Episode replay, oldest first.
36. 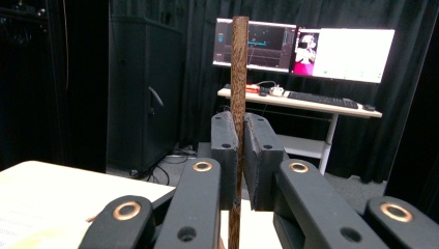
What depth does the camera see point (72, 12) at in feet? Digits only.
4.0
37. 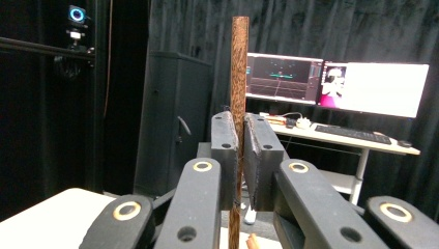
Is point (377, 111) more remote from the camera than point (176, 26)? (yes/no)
No
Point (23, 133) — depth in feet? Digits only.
3.7
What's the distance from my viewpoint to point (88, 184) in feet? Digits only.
5.0
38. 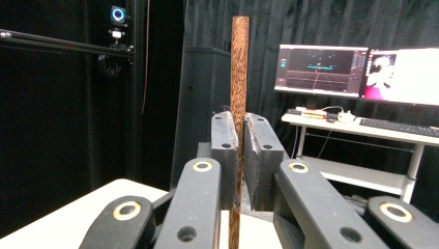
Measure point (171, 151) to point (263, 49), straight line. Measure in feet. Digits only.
4.0
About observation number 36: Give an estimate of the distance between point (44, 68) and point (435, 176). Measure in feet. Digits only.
6.7
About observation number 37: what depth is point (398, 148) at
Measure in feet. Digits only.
4.1
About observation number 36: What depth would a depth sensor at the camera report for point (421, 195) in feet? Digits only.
3.4
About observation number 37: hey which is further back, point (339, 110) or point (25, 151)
point (339, 110)
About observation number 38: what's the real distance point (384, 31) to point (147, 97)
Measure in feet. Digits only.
5.8
